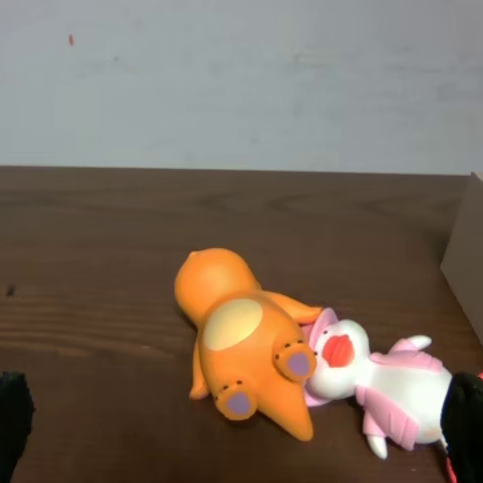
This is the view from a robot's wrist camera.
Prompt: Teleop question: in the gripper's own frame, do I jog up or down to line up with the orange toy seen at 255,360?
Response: down

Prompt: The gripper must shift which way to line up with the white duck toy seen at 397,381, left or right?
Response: right

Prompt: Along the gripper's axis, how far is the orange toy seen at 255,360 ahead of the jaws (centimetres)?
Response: 12.0 cm

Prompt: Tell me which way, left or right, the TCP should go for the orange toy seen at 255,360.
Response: right

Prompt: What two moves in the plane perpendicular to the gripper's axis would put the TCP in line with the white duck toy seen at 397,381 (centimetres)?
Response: 9.9 cm to the right and 11.5 cm down

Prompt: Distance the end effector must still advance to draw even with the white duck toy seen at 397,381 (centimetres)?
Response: 12.4 cm

